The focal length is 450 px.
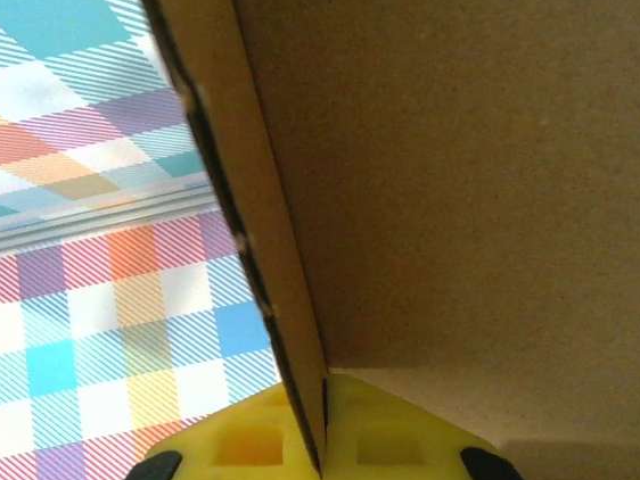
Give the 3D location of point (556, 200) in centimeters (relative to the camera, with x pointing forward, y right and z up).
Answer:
(7.7, 4.1, 0.7)

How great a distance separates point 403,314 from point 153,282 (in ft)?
2.560

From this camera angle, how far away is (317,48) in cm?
6.3

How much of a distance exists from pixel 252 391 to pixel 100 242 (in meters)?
0.389

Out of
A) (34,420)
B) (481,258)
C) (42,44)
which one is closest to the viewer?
(481,258)

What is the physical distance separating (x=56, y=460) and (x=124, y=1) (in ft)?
2.488

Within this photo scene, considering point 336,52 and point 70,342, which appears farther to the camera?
point 70,342

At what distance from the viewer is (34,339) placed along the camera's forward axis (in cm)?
79.0

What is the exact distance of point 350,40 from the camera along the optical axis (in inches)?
2.47

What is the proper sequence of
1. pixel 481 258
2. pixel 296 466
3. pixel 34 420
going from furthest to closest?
pixel 34 420
pixel 481 258
pixel 296 466

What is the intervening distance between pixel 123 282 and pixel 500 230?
2.708ft

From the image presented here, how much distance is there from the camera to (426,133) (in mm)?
71

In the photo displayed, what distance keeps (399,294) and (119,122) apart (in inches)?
20.75

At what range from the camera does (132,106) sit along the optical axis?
499 millimetres

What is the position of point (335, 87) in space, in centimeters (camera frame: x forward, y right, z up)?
(6.7, 0.2, 2.3)

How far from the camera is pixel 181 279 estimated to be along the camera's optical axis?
803mm

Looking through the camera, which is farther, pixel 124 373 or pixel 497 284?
pixel 124 373

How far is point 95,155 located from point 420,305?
61.1cm

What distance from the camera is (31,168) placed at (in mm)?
592

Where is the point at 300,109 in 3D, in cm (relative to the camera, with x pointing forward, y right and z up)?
(6.9, -0.3, 2.0)

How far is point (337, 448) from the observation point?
2.57 inches

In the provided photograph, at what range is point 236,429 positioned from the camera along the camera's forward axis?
0.071 m
